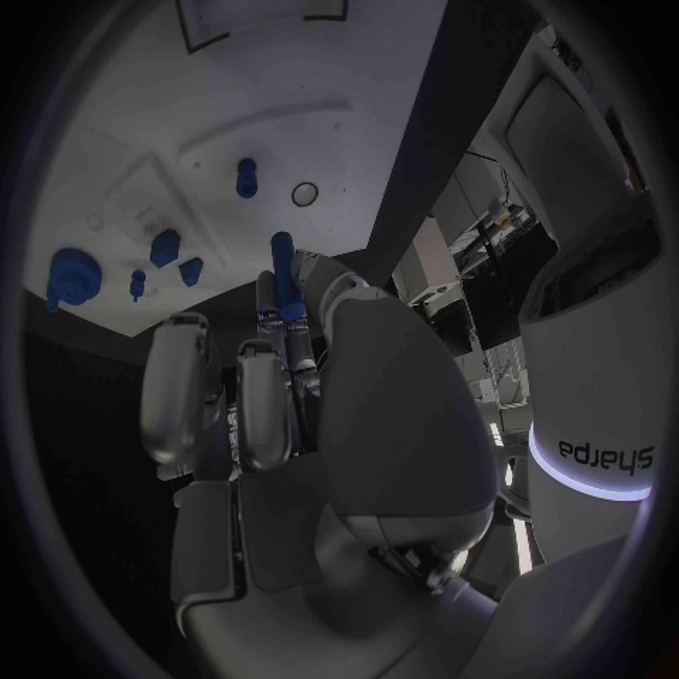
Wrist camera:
### Okay, the spot at pixel (425, 147) versus the spot at pixel (434, 183): which one's closer to the camera? Use a full sentence.
Between the spot at pixel (434, 183) and the spot at pixel (425, 147), the nearer to the camera turns out to be the spot at pixel (425, 147).

### does the spot at pixel (418, 251) exceed 310 centimeters in distance from the camera
Return a boolean.
false

### what depth is the spot at pixel (371, 140) at
Use a full sentence.
Along the camera's viewing axis, the spot at pixel (371, 140) is 11.3 centimeters out.

### How far from the camera would you say the spot at pixel (402, 204) is? Use a full sentence.
The spot at pixel (402, 204) appears at a camera distance of 19.1 centimeters.

### Give the depth of the spot at pixel (337, 222) relative to the camera. Use a full sentence.
From the viewpoint of this photo, the spot at pixel (337, 222) is 18.6 centimeters away.

### How distant is the spot at pixel (425, 147) from the spot at pixel (337, 222)? Use a full sentence.
A straight line from the spot at pixel (337, 222) to the spot at pixel (425, 147) would be 10.6 centimeters long.

### i need the depth for the spot at pixel (468, 214)
Use a full sentence.
From where the picture was taken, the spot at pixel (468, 214) is about 72.6 centimeters away.

